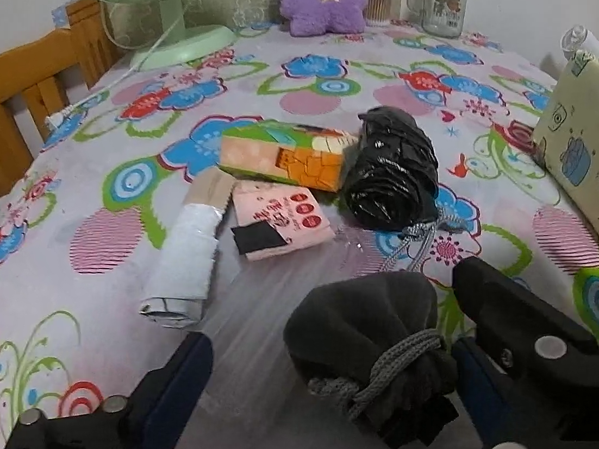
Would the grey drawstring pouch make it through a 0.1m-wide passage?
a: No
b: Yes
b
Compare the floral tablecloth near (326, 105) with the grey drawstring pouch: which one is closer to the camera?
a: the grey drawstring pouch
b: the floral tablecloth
a
